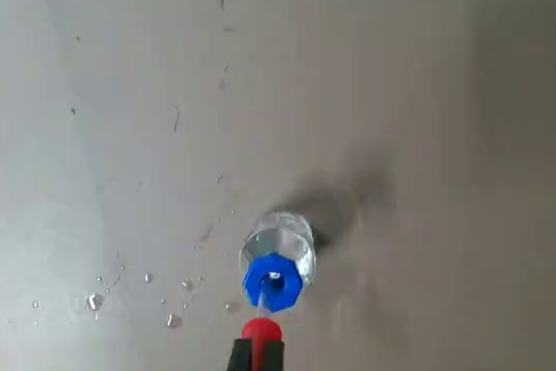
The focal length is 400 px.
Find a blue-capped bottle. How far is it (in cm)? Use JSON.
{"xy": [277, 254], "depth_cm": 24.5}
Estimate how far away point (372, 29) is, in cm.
30.5
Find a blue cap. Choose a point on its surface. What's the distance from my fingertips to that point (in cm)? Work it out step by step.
Where the fingertips would meet: pixel (260, 360), depth ≈ 15.6 cm
Blue cap: pixel (273, 275), depth ≈ 24.5 cm
Forward = object depth - fingertip depth = 24.5 - 15.6 = 8.9 cm
Right of the fingertips ≈ 0.3 cm
Down from the fingertips ≈ -2.1 cm
Distance = sqrt(forward^2 + right^2 + down^2) = sqrt(8.9^2 + 0.3^2 + (-2.1)^2) = 9.1 cm
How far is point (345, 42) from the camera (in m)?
0.308
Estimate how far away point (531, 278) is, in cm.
34.7
